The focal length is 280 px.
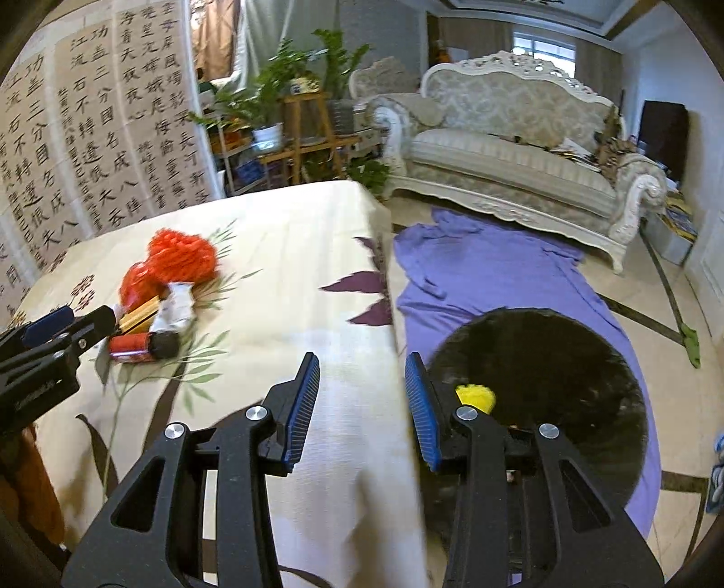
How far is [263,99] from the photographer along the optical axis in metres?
1.079

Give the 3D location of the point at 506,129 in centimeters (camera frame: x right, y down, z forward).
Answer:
(102.8, -117.5, 155.3)

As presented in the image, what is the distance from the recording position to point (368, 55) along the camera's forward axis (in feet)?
8.361

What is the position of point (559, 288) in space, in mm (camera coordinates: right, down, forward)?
(926, -26, 1081)

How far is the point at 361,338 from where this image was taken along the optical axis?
0.623 feet

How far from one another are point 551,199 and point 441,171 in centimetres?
66.8

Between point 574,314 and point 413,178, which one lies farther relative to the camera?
point 413,178

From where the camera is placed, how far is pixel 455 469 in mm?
63

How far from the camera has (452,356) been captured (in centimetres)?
26.4

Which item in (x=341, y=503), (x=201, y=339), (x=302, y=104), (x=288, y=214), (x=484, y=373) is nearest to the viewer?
(x=341, y=503)

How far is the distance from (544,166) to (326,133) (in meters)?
1.156

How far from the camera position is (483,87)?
1.509 metres

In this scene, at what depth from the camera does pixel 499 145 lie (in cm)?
126.6

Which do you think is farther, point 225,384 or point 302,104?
point 302,104

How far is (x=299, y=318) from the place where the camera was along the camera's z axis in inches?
8.20

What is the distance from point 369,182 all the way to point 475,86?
3.952 ft

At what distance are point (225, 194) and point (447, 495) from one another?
1491 millimetres
